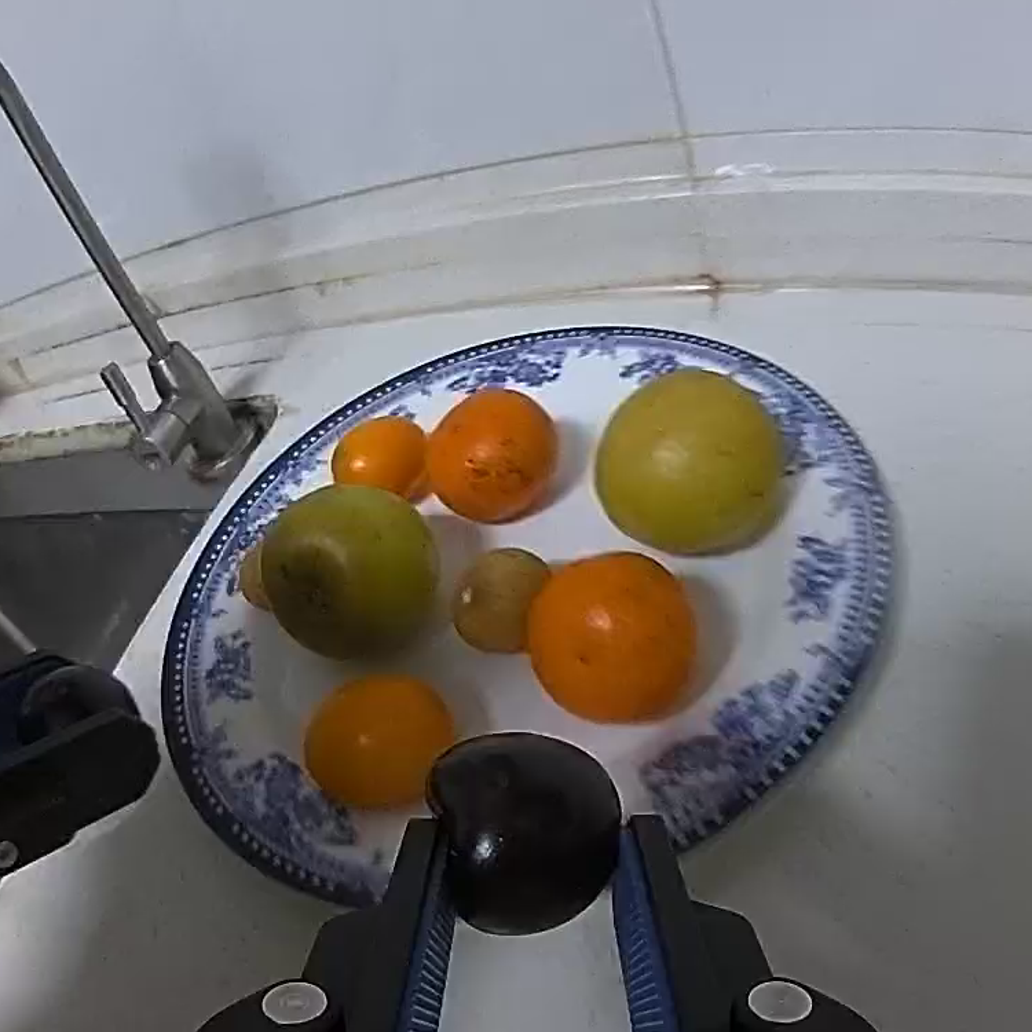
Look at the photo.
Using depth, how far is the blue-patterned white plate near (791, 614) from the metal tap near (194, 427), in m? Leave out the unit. 0.273
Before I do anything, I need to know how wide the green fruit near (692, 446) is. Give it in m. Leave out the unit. 0.047
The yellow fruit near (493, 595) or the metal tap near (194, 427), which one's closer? yellow fruit
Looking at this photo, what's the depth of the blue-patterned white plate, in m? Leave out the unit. 0.200
